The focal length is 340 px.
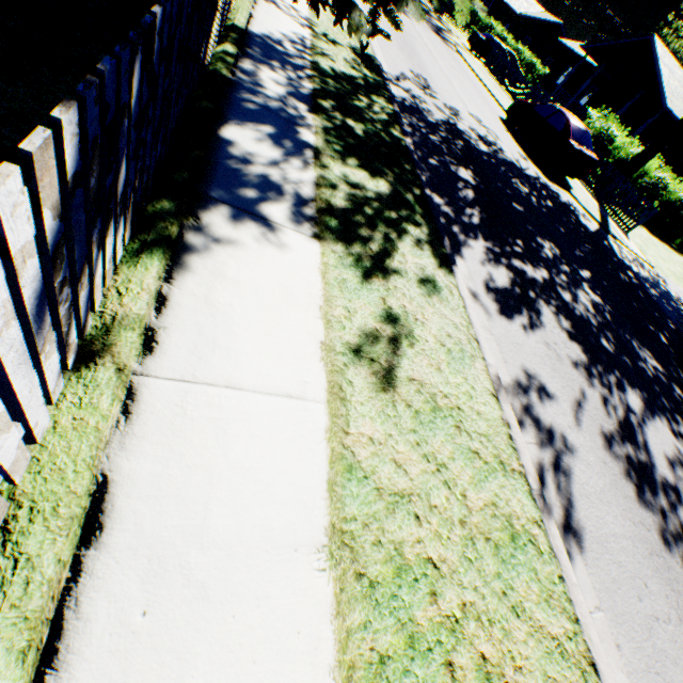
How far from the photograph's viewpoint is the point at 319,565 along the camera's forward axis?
5.96ft

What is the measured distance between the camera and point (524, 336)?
15.5ft

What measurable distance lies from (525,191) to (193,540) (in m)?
11.2

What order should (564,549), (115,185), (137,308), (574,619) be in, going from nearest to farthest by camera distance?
(115,185)
(137,308)
(574,619)
(564,549)

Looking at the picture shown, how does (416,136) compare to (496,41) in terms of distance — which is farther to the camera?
(496,41)

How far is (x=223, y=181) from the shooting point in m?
3.17

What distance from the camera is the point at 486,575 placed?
2264mm

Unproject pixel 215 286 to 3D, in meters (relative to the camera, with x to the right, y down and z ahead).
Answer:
(-0.92, -0.40, 2.47)

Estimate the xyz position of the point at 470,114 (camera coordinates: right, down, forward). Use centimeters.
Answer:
(454, -801, 1206)

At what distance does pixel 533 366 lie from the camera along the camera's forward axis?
14.3 ft

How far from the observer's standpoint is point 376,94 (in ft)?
23.8

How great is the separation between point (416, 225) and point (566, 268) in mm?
4770

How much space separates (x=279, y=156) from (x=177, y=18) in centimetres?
181

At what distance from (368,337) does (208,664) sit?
2.22m

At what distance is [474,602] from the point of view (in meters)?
2.12

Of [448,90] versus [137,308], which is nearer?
[137,308]

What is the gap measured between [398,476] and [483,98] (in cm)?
1988

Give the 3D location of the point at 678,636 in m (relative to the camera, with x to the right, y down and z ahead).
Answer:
(2.95, 2.59, 3.00)

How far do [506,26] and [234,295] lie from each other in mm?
68967

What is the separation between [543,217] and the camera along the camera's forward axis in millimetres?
9023

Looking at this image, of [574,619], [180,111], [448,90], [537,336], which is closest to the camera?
[574,619]

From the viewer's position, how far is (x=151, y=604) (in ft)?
4.68

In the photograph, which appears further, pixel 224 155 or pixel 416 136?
pixel 416 136
